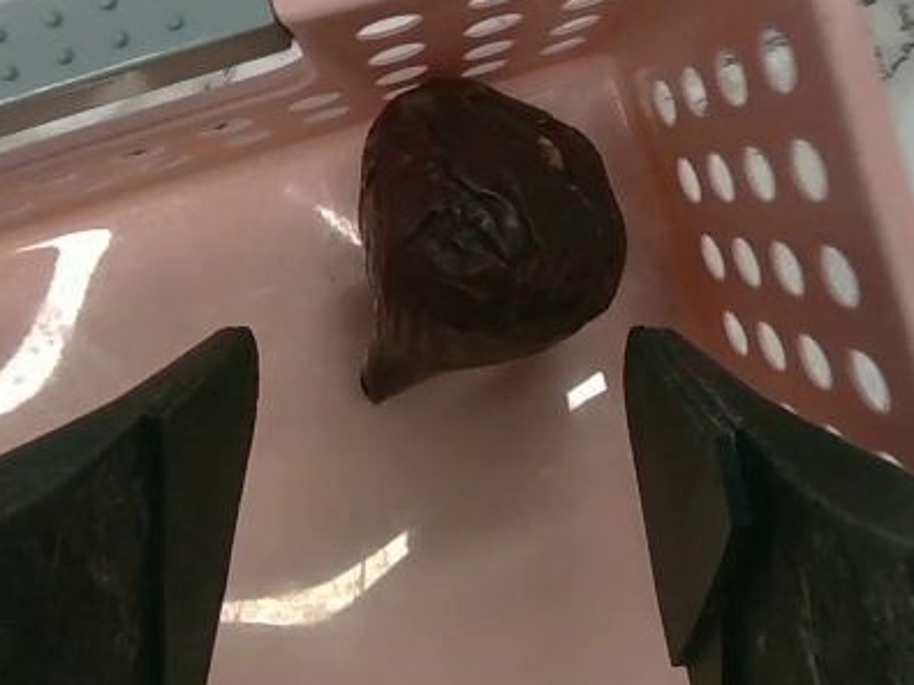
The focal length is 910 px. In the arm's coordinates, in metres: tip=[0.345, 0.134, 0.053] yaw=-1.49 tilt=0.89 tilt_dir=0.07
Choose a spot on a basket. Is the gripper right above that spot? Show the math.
Basket: pixel (440, 616)
Spot straight below the gripper: (441, 345)
Error right in the image ≈ 0.000 m
Error up in the image ≈ -0.061 m
Image right, in the arm's axes = (cos(yaw), sin(yaw)) = (cos(-1.49), sin(-1.49)) = (0.081, -0.997)
Image up, in the arm's axes = (-sin(yaw), cos(yaw)) = (0.997, 0.081)
Move = error right × image right + error up × image up = 0.000 × (0.081, -0.997) + (-0.061) × (0.997, 0.081) = (-0.061, -0.005) m
Target = tip + move = (0.345, 0.134) + (-0.061, -0.005) = (0.284, 0.129) m
Length of the move = √((-0.061)² + (-0.005)²) = 0.061 m
Lined up (within 0.02 m)? 0.061 ≥ 0.02, so no
